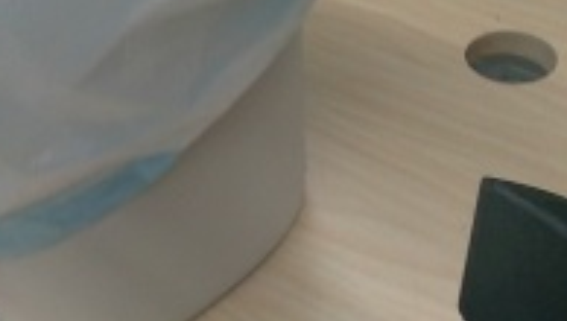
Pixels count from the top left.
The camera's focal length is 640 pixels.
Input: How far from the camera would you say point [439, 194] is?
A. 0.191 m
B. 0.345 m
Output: B
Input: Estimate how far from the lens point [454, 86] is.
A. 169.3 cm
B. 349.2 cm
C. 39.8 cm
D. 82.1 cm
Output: C
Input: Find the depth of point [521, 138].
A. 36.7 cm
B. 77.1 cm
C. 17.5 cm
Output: A
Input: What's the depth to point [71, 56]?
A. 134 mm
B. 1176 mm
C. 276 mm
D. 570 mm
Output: A
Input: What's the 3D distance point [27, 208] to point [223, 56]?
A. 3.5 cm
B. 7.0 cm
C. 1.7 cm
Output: B
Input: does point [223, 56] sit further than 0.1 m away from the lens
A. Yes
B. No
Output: A
